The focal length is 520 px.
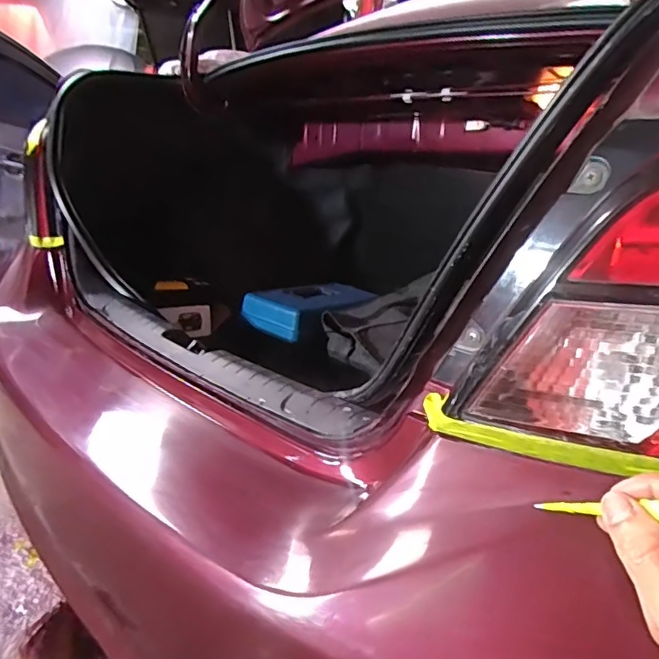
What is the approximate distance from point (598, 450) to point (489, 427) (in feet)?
0.209

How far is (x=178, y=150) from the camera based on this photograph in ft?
4.030

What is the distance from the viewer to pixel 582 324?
0.360 m

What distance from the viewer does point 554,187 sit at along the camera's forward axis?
345 millimetres

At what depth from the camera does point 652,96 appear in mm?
325

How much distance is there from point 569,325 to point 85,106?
0.959 meters

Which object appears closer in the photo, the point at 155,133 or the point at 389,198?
the point at 155,133

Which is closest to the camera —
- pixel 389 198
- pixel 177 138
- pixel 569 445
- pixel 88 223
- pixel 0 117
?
pixel 569 445

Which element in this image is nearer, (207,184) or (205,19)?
(205,19)

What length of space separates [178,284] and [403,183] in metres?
0.659

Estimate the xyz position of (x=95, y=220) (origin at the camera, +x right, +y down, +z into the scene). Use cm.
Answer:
(-48.3, -22.5, 107.4)

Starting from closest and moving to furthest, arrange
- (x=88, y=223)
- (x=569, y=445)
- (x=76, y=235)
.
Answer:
1. (x=569, y=445)
2. (x=76, y=235)
3. (x=88, y=223)

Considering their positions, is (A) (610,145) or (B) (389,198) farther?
(B) (389,198)

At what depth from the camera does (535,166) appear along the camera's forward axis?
0.354 m

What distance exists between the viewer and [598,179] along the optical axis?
332 mm

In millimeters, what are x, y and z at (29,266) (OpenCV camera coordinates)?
(-552, -115, 954)

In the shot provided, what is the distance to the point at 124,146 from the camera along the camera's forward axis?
1093 millimetres

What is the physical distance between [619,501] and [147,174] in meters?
1.161

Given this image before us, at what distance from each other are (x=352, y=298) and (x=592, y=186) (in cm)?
95.5

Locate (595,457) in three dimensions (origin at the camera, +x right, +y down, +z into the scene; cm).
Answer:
(15.7, 7.6, 30.2)

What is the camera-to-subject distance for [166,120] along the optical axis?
3.847 feet

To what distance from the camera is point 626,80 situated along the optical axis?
32.3 centimetres

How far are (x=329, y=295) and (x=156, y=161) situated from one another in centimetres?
49.9
